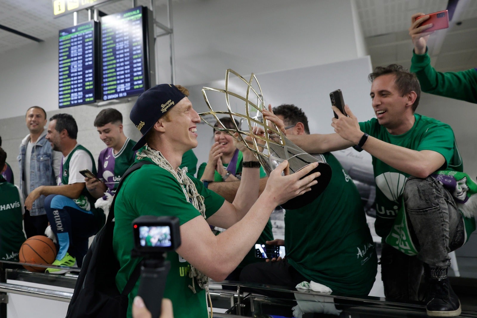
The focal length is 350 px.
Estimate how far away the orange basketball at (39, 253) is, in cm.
288.7
